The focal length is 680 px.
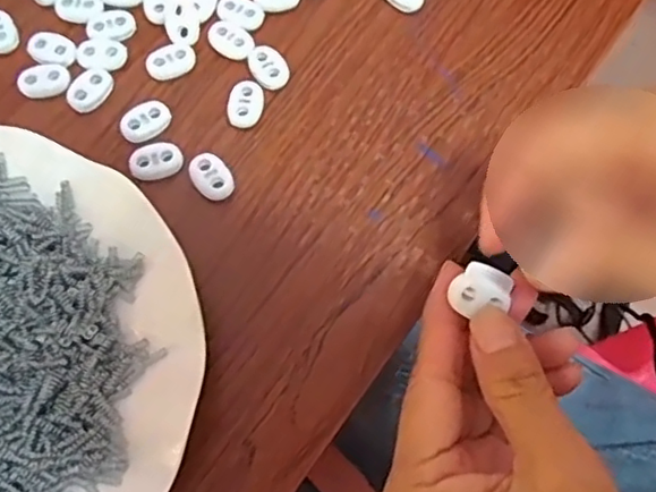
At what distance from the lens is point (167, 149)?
29.6 cm

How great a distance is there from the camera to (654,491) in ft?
1.16

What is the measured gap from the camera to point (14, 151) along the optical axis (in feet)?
0.91

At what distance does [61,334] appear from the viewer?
0.834 ft

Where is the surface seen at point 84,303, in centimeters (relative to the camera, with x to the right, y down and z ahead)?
(-9.3, 2.2, 25.8)

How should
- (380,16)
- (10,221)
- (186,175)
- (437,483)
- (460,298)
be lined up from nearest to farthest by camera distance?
(437,483) → (460,298) → (10,221) → (186,175) → (380,16)

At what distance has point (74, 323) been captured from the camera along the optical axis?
25.6 centimetres

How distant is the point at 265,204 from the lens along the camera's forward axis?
0.29m

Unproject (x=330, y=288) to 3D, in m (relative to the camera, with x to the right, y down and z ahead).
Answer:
(0.001, 0.018, 0.283)

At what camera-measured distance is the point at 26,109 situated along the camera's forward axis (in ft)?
1.00

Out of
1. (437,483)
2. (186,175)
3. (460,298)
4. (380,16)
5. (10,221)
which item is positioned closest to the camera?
(437,483)

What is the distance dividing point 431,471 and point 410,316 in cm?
7.5

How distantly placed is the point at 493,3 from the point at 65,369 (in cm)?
25.5

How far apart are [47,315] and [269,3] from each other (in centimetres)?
17.6

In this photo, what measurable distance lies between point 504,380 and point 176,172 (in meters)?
0.16

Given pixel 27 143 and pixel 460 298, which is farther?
pixel 27 143

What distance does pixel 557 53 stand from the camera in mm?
328

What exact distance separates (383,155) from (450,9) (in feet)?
0.28

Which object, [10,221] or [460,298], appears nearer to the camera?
[460,298]

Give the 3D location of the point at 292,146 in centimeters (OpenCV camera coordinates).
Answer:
(-1.6, -4.4, 30.6)

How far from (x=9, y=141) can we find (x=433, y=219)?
17.9 centimetres

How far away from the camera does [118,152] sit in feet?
0.99

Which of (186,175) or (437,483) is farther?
(186,175)
